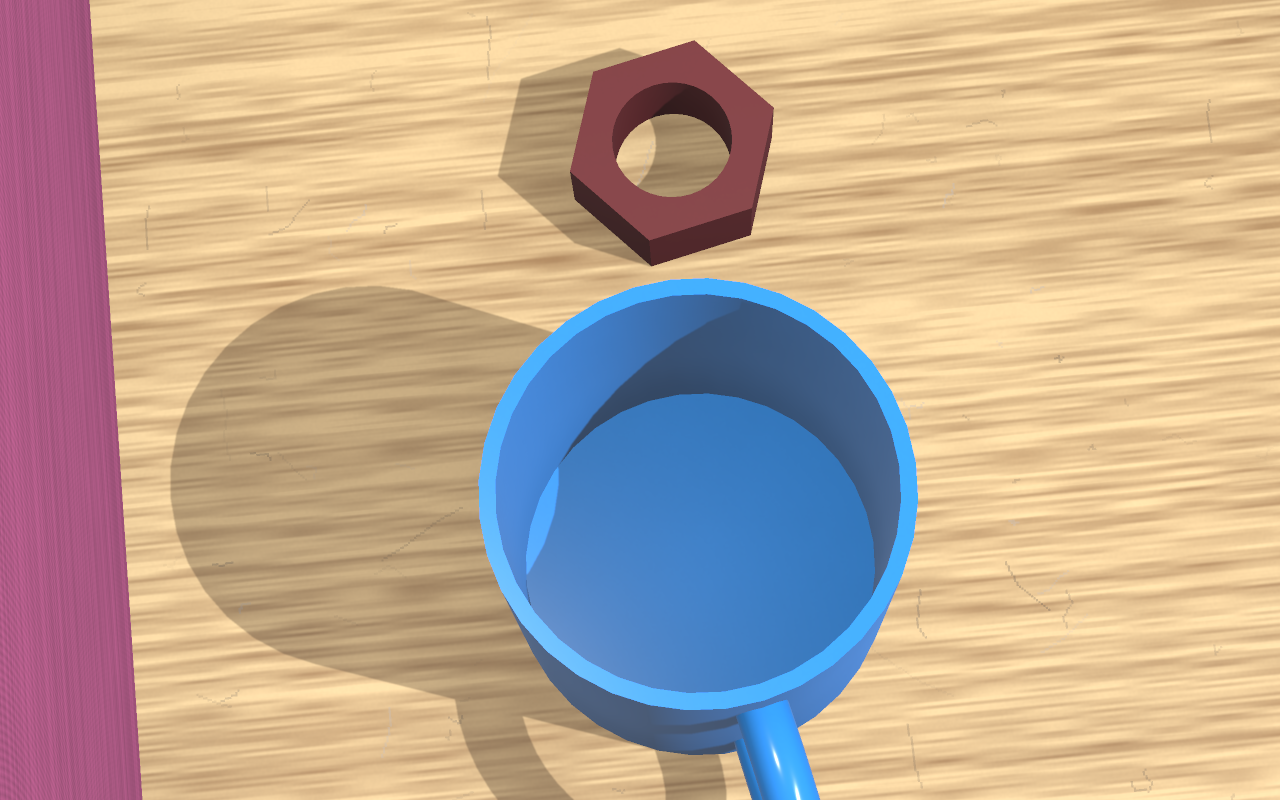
The surface at (466, 12) lies at roughly 594 mm from the camera.
Depth-wise, of the surface at (188, 162) and the surface at (808, 677), the nearer is the surface at (808, 677).
The straight-line distance between the surface at (466, 12) and the surface at (47, 143) is 103 mm.
From the viewpoint of this photo, the nut at (652, 96) is 574 mm away.
The distance between the camera and the surface at (47, 143) comes out to 537 mm.
Measured from the camera, the surface at (665, 513) is 565 mm away.
The camera sees the surface at (874, 407) at a depth of 493 mm.
